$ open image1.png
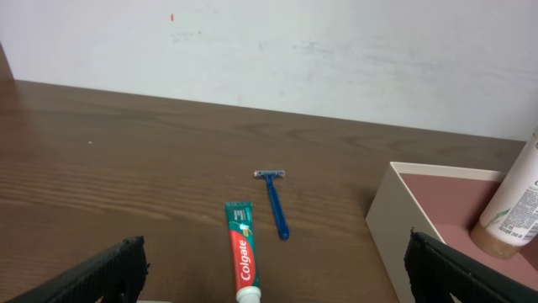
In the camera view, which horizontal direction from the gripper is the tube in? right
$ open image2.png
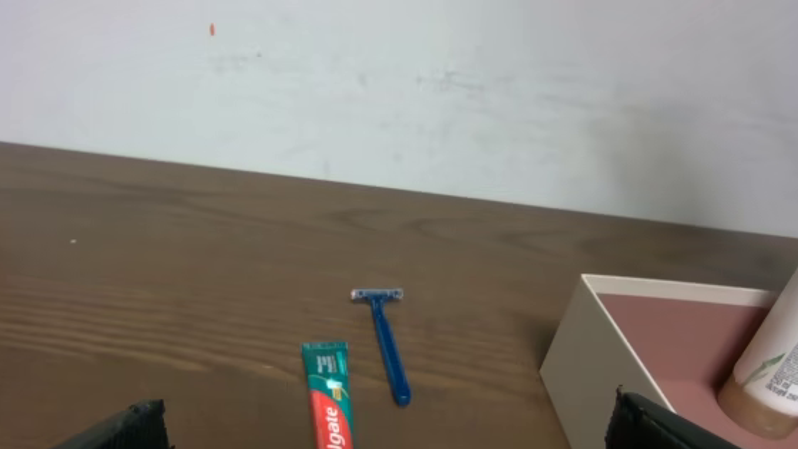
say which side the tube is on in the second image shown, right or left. right
